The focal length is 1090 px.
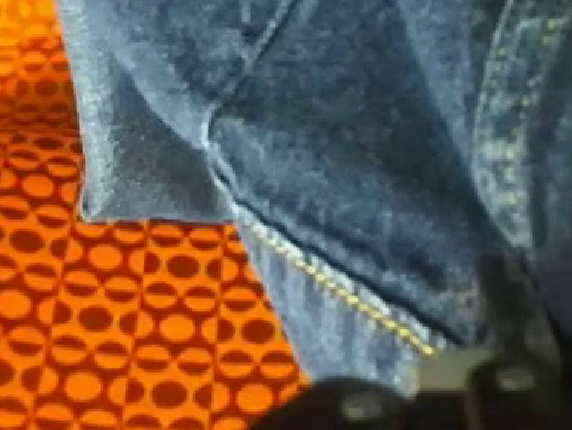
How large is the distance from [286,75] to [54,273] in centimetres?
26.7

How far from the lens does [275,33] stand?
17.9cm

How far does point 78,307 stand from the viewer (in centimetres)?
41.5

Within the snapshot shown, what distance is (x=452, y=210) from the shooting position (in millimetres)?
164

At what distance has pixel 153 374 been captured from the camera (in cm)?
39.6

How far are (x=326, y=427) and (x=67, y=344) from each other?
301mm

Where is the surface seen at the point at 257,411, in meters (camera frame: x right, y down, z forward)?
(-0.010, 0.069, 0.388)

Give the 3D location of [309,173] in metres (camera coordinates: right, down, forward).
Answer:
(0.004, -0.007, 0.176)

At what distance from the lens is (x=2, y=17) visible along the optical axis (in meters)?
0.583

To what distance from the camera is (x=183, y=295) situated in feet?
1.378

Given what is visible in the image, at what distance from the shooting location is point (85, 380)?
0.393 meters

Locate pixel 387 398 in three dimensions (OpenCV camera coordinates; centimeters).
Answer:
(1.1, 2.0, 12.2)

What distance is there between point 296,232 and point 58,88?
440 millimetres

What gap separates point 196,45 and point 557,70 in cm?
6.5

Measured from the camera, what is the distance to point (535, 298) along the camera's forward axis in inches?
5.87

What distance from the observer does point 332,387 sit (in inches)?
4.80
